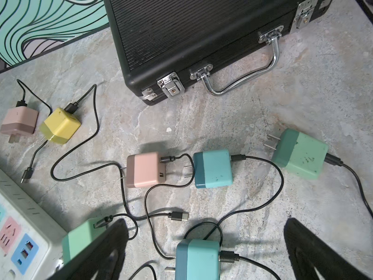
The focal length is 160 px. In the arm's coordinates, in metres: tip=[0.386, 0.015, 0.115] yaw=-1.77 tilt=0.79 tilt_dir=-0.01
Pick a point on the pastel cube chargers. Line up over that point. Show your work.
Pastel cube chargers: pixel (214, 168)
Going straight down, the gripper lands at: (220, 210)
Gap right in the picture: about -0.003 m
Gap up in the picture: about 0.044 m
Picture right, in the arm's axes = (cos(yaw), sin(yaw)) = (cos(-1.77), sin(-1.77)) = (-0.198, -0.980)
Picture up, in the arm's axes = (-sin(yaw), cos(yaw)) = (0.980, -0.198)
Move = gap right * picture right + gap up * picture up = -0.003 * (-0.198, -0.980) + 0.044 * (0.980, -0.198) = (0.044, -0.006) m
Target = tip + move = (0.386, 0.015) + (0.044, -0.006) = (0.430, 0.009) m
Length of the move = sqrt(0.044^2 + (-0.006)^2) = 0.044 m
Lined up to begin with (within 0.02 m)? 0.044 >= 0.02, so no
